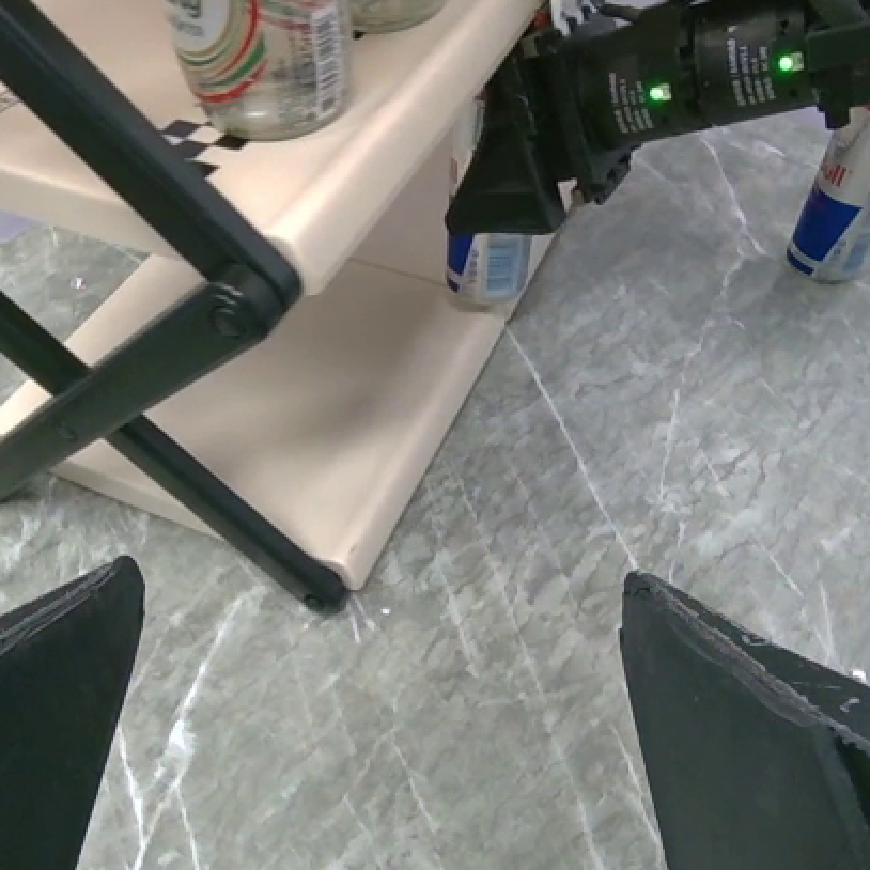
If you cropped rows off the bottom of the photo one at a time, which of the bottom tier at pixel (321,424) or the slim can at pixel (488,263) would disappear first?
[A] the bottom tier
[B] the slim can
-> [A] the bottom tier
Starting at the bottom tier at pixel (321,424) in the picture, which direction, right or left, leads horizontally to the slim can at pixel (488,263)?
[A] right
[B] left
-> [A] right
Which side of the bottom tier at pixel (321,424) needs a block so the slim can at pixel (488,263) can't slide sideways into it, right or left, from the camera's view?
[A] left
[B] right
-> [B] right
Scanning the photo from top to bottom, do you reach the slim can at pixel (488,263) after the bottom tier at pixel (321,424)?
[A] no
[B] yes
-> [A] no
